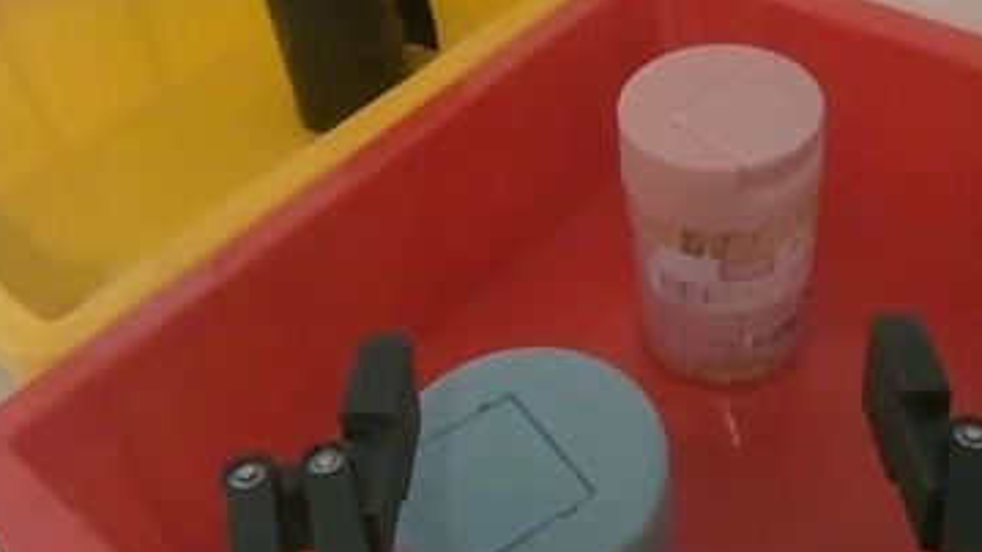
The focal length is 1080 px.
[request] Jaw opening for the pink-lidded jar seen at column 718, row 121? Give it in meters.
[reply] 0.045 meters
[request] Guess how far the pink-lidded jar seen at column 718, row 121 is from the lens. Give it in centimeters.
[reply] 25.1 centimeters
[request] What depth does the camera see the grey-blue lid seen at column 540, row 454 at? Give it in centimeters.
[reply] 18.3 centimeters
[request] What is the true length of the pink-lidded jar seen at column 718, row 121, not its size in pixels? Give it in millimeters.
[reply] 88 millimeters
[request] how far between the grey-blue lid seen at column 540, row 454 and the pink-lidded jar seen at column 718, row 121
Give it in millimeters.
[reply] 97 millimeters
